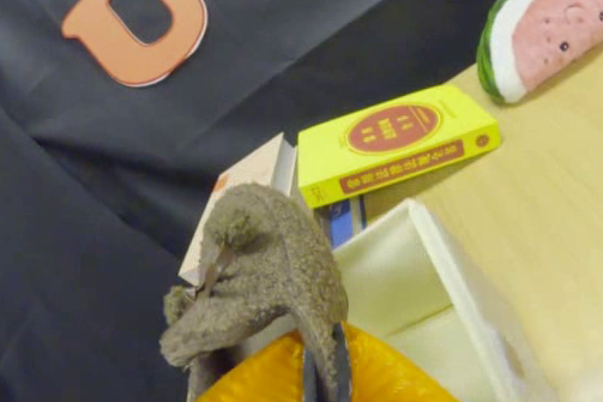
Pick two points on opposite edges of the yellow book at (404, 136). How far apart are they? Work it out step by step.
Physical size ≈ 26.9 cm
Opposite edges: (297, 172), (484, 111)
Size in pixels = √((484 - 297)² + (172 - 111)²) = 197 px
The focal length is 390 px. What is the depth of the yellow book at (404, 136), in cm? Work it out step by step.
Distance = focal length × physical size / size in pixels = 390 × 26.9 / 197 = 53.3 cm
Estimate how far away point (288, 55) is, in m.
0.77
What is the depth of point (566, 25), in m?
0.45
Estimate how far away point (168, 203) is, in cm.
94.2
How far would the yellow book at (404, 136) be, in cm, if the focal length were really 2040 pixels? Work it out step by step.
Distance = focal length × physical size / size in pixels = 2040 × 26.9 / 197 = 278.6 cm
